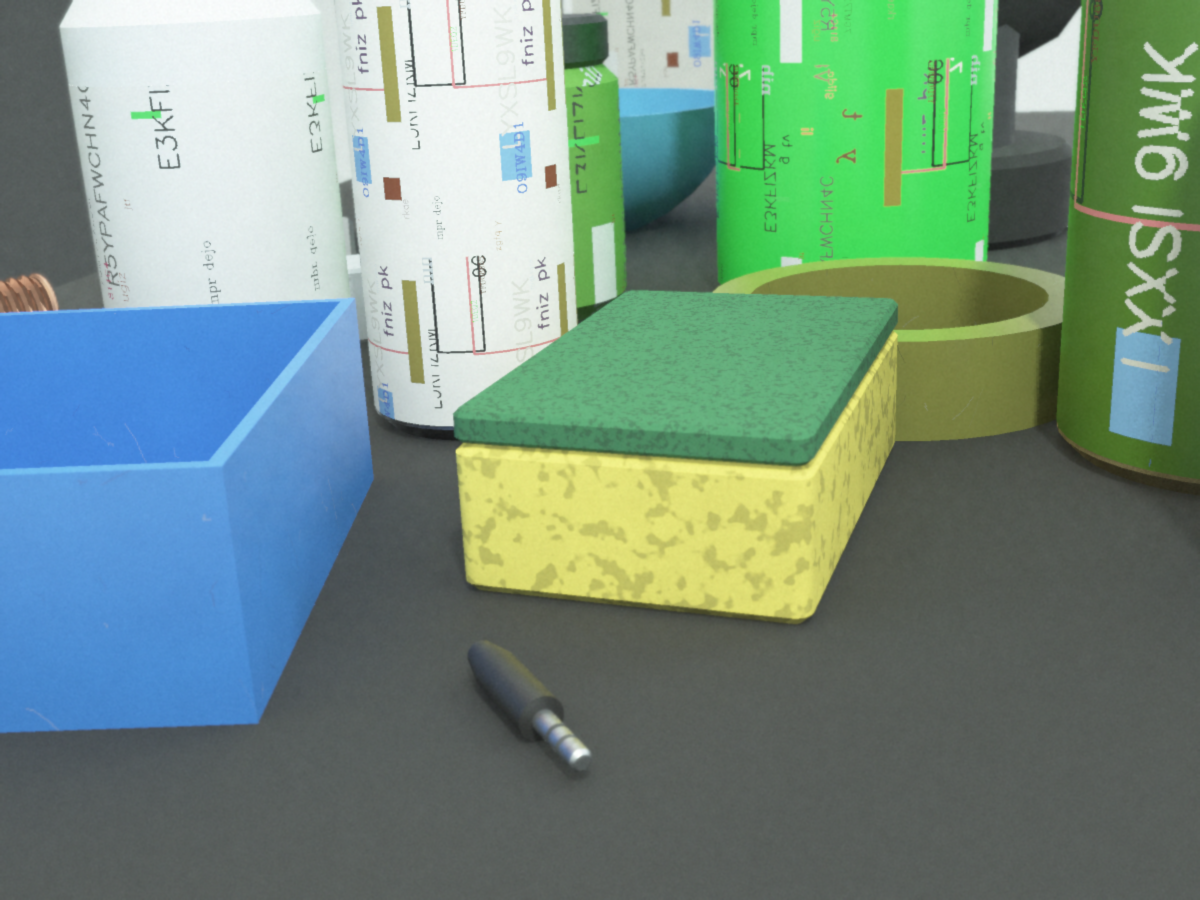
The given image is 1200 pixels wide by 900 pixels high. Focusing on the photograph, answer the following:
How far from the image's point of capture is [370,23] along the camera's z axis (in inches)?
12.46

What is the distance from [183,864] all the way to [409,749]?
0.037m

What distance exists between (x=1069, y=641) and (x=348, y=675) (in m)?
0.118

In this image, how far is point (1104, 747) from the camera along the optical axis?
20.1 cm

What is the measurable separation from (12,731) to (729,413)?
0.126m

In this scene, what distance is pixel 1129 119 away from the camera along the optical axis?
0.278 metres

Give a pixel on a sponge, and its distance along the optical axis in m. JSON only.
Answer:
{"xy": [682, 453], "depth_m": 0.238}

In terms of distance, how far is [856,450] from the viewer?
0.899 ft

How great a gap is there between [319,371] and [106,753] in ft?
0.286

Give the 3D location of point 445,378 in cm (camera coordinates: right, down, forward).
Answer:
(-3.7, -1.7, 33.8)

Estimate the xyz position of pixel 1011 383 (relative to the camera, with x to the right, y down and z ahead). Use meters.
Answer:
(0.096, -0.015, 0.330)

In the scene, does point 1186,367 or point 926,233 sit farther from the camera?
point 926,233

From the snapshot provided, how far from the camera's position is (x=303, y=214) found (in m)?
0.371

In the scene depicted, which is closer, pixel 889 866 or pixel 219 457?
pixel 889 866

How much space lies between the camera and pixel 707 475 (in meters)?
0.237

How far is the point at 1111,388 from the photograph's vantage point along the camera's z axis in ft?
0.968

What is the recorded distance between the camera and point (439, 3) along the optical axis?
0.310 metres

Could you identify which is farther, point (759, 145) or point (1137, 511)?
point (759, 145)
